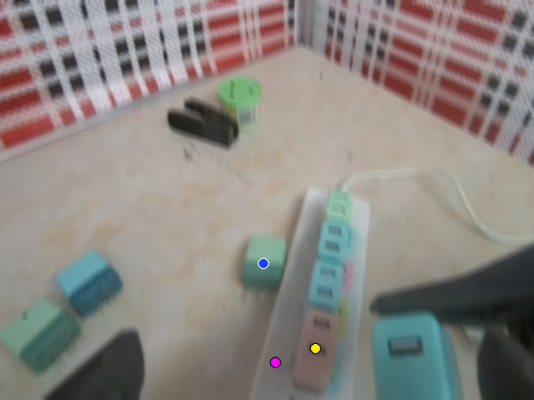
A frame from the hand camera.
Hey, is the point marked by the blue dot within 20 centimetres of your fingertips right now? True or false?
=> False.
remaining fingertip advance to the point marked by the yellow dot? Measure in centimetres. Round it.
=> 11
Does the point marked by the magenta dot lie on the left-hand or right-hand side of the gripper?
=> left
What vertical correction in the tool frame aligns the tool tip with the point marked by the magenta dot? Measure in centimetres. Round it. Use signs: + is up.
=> -19
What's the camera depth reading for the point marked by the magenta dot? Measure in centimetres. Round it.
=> 29
